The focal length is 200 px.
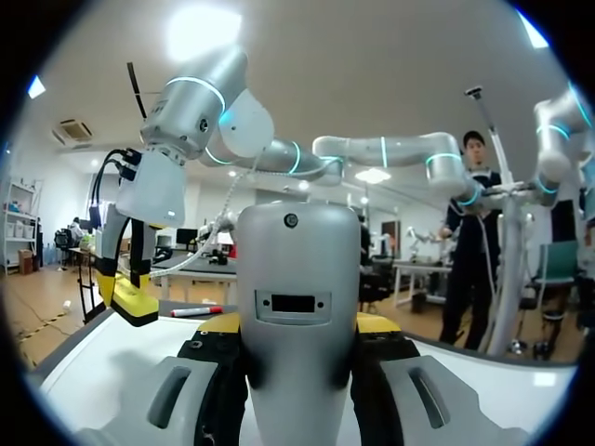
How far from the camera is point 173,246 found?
3720 millimetres

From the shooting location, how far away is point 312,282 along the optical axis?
0.067m

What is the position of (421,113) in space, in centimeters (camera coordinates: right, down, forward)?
(153.8, -150.0, 186.2)

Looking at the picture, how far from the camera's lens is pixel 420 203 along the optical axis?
14.111ft

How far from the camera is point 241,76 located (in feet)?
0.685

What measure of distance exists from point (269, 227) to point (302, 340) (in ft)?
0.144

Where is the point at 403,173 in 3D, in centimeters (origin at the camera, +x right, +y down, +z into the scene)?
(210.1, -117.4, 356.4)

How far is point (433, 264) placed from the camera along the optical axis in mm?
2655

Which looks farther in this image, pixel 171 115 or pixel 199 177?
pixel 199 177

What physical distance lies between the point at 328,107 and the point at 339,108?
14.0 centimetres

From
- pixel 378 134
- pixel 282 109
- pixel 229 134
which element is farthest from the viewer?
pixel 378 134

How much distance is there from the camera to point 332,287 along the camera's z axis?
68 mm

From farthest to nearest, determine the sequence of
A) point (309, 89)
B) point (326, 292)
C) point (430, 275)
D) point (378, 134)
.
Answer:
point (430, 275)
point (378, 134)
point (309, 89)
point (326, 292)

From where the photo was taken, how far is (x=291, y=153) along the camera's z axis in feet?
1.481

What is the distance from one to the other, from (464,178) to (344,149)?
0.394 meters

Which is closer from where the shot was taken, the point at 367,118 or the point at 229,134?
the point at 229,134

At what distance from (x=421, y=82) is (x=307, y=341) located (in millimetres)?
2428

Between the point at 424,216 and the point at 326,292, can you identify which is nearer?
the point at 326,292

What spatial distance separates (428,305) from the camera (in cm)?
274.1

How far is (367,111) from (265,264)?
2.661 m

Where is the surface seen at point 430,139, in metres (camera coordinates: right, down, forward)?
(0.386, -0.271, 0.452)

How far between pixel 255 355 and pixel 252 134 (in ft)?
0.990

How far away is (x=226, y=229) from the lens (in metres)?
1.400
